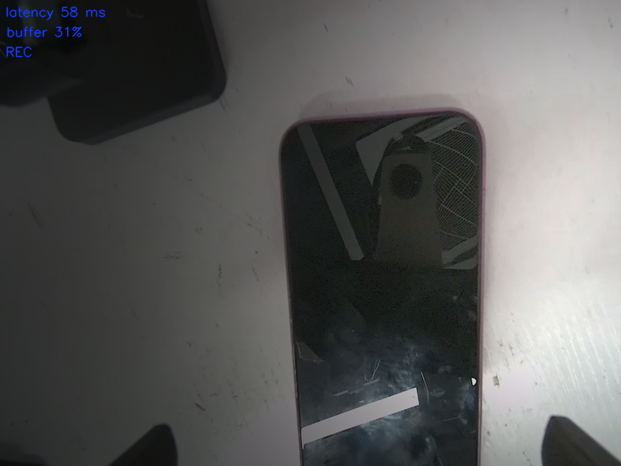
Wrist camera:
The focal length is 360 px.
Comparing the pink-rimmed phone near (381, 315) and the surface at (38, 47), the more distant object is the pink-rimmed phone near (381, 315).
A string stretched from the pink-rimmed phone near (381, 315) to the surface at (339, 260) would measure 24 mm.
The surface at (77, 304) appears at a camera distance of 169 mm.
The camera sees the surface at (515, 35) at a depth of 115 mm.
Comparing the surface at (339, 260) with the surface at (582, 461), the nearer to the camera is the surface at (582, 461).
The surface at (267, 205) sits 143 mm from the camera.
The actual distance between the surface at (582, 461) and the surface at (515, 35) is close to 118 mm.
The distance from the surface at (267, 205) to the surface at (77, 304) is 98 mm.
